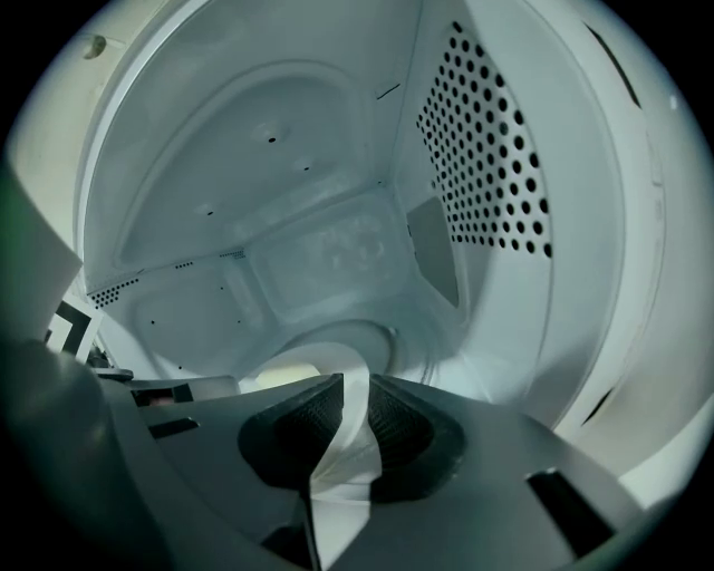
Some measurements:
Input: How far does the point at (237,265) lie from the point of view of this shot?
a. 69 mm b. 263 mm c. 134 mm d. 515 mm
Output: b. 263 mm
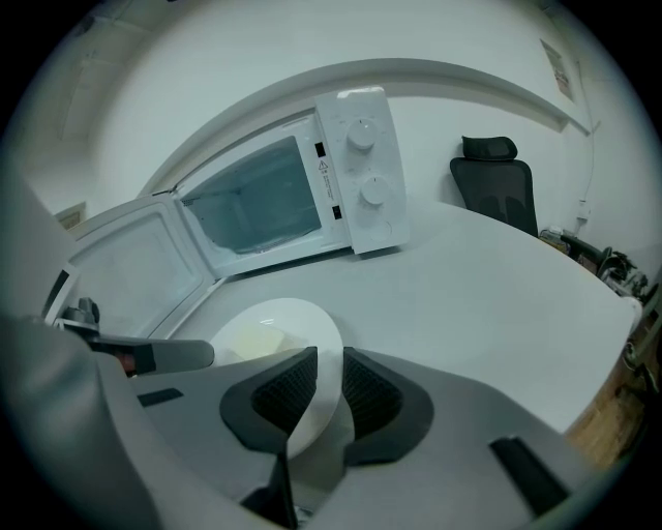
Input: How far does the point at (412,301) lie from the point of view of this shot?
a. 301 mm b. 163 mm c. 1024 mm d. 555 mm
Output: b. 163 mm
